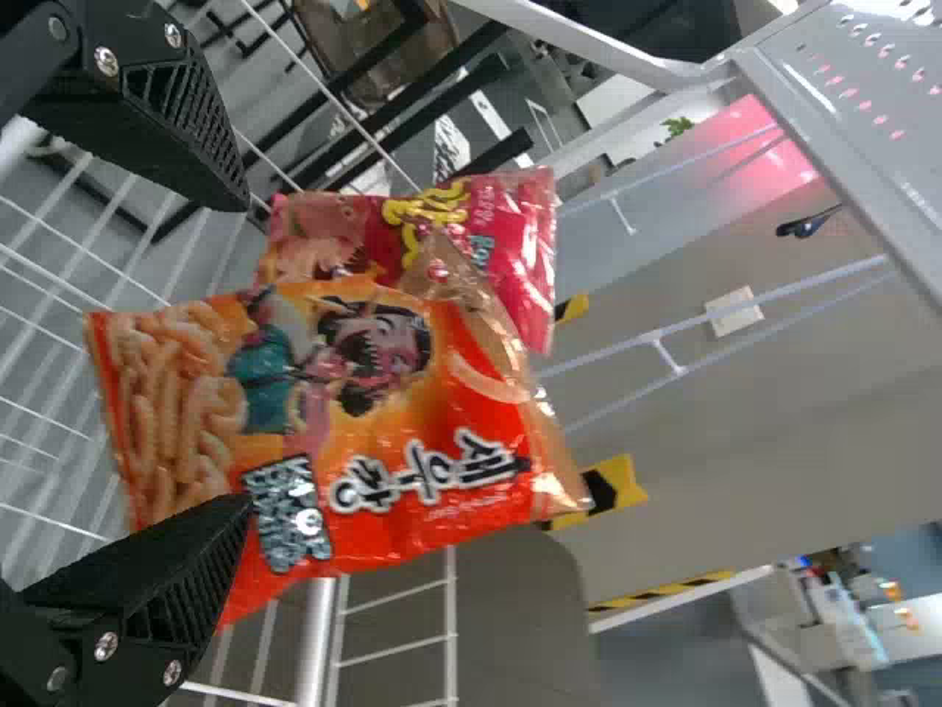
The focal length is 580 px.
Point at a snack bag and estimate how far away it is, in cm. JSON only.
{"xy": [498, 217], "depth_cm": 37.4}
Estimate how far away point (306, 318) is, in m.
0.28
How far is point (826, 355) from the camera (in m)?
1.30
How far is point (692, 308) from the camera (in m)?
1.62
